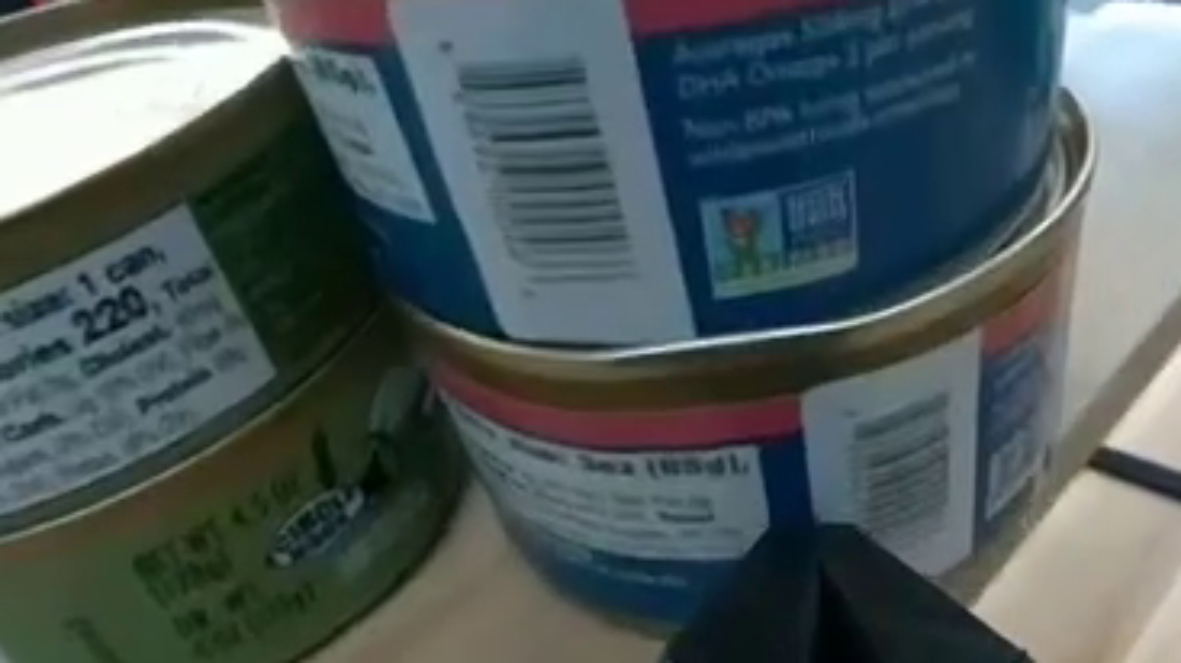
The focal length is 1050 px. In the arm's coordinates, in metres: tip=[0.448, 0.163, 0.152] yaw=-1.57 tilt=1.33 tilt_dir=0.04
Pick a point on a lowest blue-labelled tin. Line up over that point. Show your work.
Lowest blue-labelled tin: at (783, 465)
Spot straight below the gripper: (820, 576)
Gap right in the image ≈ -0.002 m
Gap up in the image ≈ 0.003 m
Image right, in the arm's axes = (cos(yaw), sin(yaw)) = (cos(-1.57), sin(-1.57)) = (0.001, -1.000)
Image up, in the arm's axes = (-sin(yaw), cos(yaw)) = (1.000, 0.001)
Move = gap right · image right + gap up · image up = -0.002 · (0.001, -1.000) + 0.003 · (1.000, 0.001) = (0.003, 0.002) m
Goal = tip + move = (0.448, 0.163) + (0.003, 0.002) = (0.451, 0.165) m
Distance to move = √(0.003² + 0.002²) = 0.004 m
Lined up already (within 0.02 m)? 0.004 < 0.02, so yes
